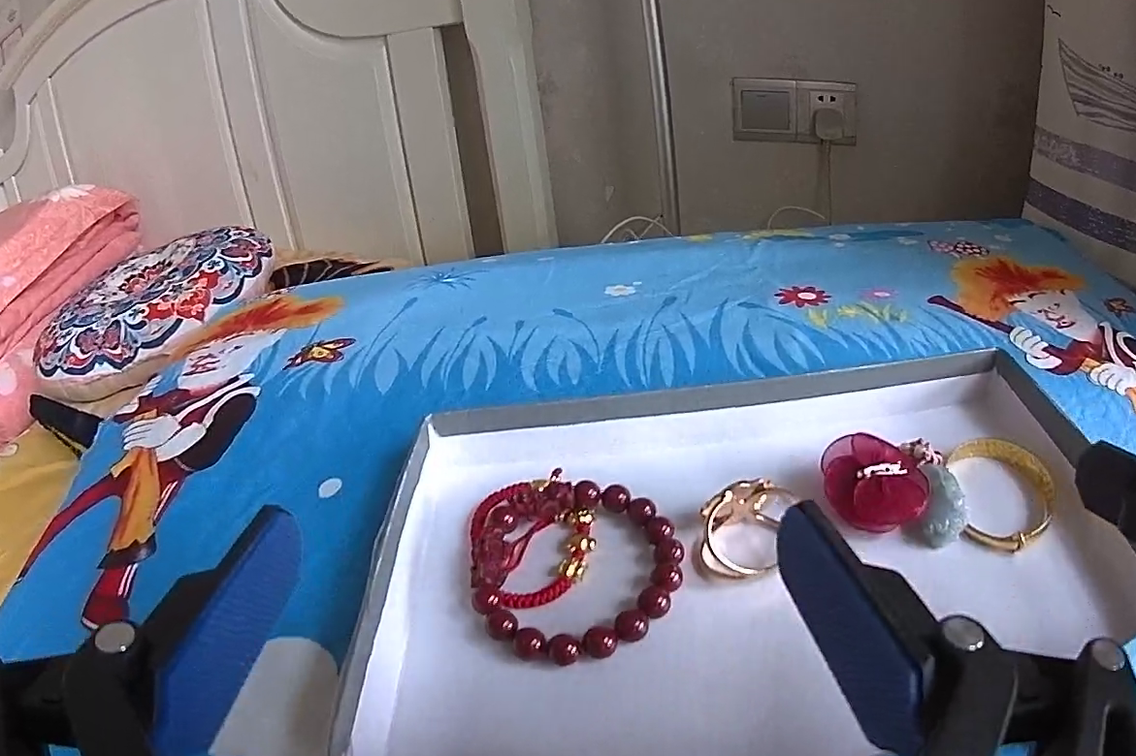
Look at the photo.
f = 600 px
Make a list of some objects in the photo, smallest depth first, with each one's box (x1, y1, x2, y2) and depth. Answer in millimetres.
- red fabric flower: [822, 433, 929, 532], 198 mm
- gold ring-shaped jewelry: [945, 438, 1056, 553], 201 mm
- gold ring-shaped jewelry: [698, 479, 798, 581], 206 mm
- red bead bracelet: [470, 470, 684, 666], 220 mm
- colorful patterned pillow: [35, 226, 273, 402], 552 mm

